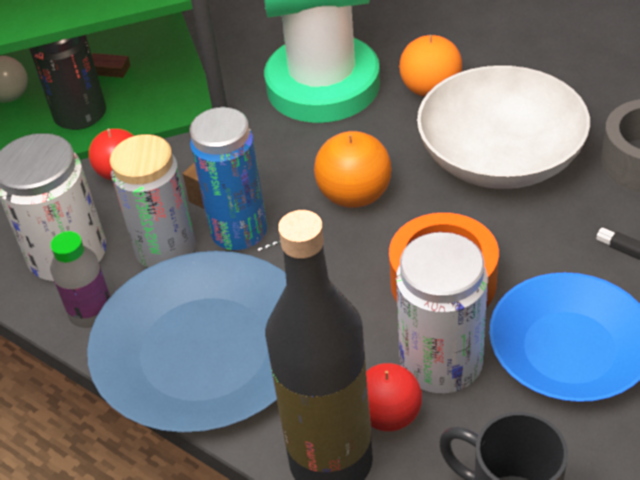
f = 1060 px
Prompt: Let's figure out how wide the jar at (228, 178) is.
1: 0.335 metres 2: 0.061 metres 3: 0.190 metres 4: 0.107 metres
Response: 2

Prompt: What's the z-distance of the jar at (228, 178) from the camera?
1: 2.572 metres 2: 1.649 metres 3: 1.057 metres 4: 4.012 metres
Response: 3

